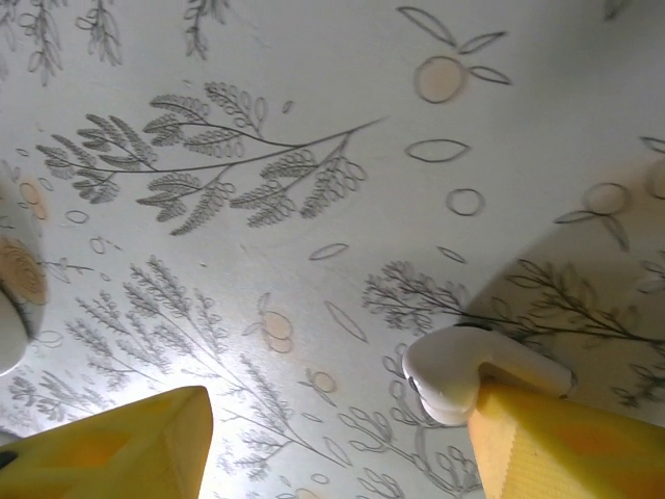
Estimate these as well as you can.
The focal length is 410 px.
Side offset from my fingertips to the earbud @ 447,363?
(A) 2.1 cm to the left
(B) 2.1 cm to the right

(B)

